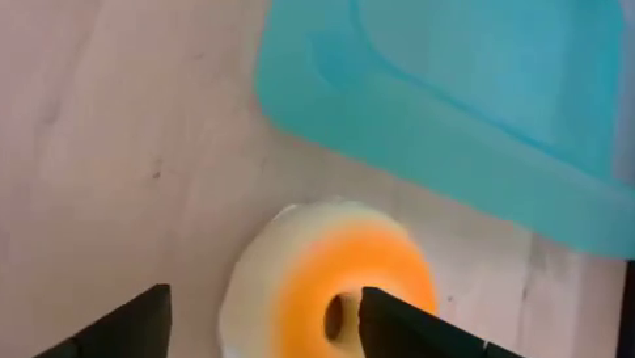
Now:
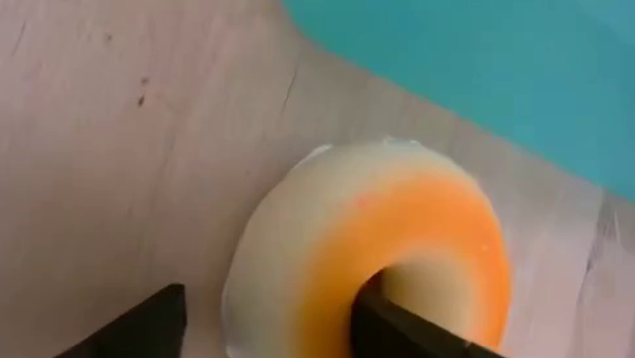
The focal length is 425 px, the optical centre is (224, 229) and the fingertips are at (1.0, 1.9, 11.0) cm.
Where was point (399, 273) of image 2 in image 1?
[347, 297]
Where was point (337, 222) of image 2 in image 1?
[297, 260]
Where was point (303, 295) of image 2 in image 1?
[273, 312]
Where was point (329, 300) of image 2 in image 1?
[296, 319]
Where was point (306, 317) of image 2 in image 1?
[281, 331]
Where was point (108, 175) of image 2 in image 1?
[132, 227]
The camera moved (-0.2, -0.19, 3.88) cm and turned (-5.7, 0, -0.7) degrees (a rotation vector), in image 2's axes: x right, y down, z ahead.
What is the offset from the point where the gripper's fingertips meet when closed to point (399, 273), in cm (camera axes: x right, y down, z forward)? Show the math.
In image 1: (347, 297)
Lens distortion: small
With the camera's turn undone = (347, 297) rotated by (5.7, 0, 0.7) degrees = (345, 256)
Disparity in x = 345 - 399 = -54 px
Pixels from centre = 345 - 224 = 121 px
Depth = (focal length * move right - pixels from centre * move ahead) / disparity = (425 * (-0.2) - 121 * 3.88) / (-54) = (-85 - 469.48) / (-54) = -554.48 / (-54) = 10.3 cm
Right of the camera = (x - centre x) * depth / focal length = (399 - 224) * 10.3 / 425 = 4.2 cm
Down from the camera = (y - centre y) * depth / focal length = (273 - 229) * 10.3 / 425 = 1.1 cm
Offset = (right, down, depth) - fingertips = (4.2, 1.1, 10.3) - (1.0, 1.9, 11.0) = (3.2, -0.8, -0.7) cm
Is that point where the fingertips would close? maybe
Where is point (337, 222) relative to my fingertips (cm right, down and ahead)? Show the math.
In image 1: (297, 260)
Lens distortion: small
With the camera's turn undone = (297, 260) rotated by (5.7, 0, 0.7) degrees = (297, 219)
Disparity in x = 297 - 337 = -40 px
Pixels from centre = 297 - 224 = 73 px
Depth = (focal length * move right - pixels from centre * move ahead) / disparity = (425 * (-0.2) - 73 * 3.88) / (-40) = (-85 - 283.24) / (-40) = -368.24 / (-40) = 9.2 cm
Right of the camera = (x - centre x) * depth / focal length = (337 - 224) * 9.2 / 425 = 2.4 cm
Down from the camera = (y - centre y) * depth / focal length = (222 - 229) * 9.2 / 425 = -0.2 cm
Offset = (right, down, depth) - fingertips = (2.4, -0.2, 9.2) - (1.0, 1.9, 11.0) = (1.4, -2.1, -1.8) cm
Is that point where the fingertips would close? no
